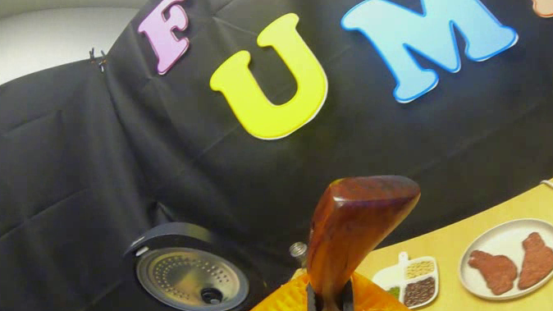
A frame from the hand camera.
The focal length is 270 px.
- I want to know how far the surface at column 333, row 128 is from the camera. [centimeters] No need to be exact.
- 67 cm.
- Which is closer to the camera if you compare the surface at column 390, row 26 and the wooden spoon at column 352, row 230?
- The wooden spoon at column 352, row 230.
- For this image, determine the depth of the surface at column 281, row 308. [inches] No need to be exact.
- 4 in.
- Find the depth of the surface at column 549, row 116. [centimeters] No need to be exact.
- 38 cm.
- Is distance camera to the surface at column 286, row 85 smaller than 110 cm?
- Yes.
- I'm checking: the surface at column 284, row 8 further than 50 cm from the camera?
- Yes.
